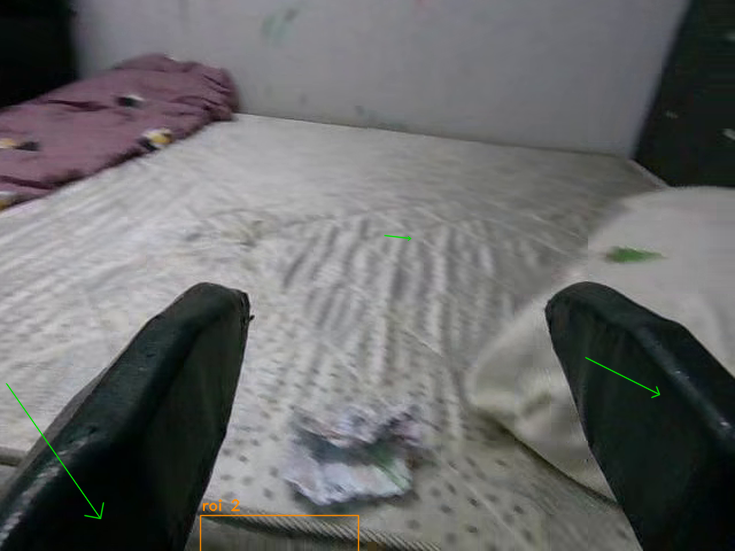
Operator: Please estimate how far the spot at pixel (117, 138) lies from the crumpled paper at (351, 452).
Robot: 98.3 cm.
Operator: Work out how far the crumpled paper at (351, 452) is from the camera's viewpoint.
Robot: 37.6 cm.
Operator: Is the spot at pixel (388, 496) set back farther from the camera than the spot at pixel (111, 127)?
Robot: No.
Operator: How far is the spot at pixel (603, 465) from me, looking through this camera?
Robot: 8.3 cm.
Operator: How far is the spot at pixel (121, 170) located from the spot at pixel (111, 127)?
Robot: 25.9 cm.
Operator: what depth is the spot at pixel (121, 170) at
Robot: 93.6 cm.
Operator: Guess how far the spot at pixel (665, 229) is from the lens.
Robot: 46.0 cm.
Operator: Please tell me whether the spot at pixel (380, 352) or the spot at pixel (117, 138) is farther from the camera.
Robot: The spot at pixel (117, 138).
